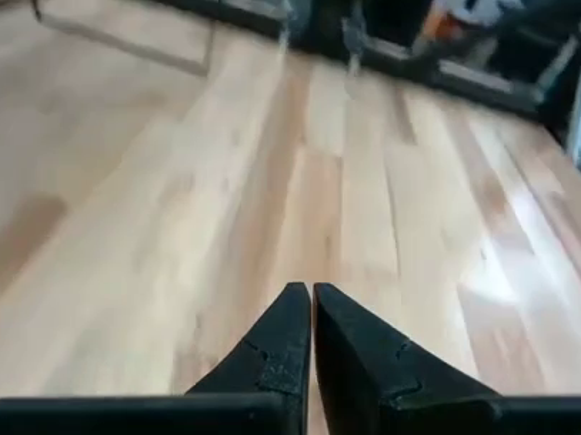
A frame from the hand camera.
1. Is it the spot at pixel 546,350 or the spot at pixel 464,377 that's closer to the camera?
The spot at pixel 464,377
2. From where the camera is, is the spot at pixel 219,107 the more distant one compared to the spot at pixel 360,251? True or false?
True
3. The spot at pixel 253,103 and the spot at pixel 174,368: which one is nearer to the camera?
The spot at pixel 174,368
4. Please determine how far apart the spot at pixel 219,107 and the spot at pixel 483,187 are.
Approx. 29.4 centimeters
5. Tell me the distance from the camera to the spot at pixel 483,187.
Approx. 50.6 centimeters
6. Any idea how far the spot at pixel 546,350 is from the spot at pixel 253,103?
Approx. 36.0 centimeters
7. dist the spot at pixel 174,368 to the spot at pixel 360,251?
Approx. 17.5 centimeters
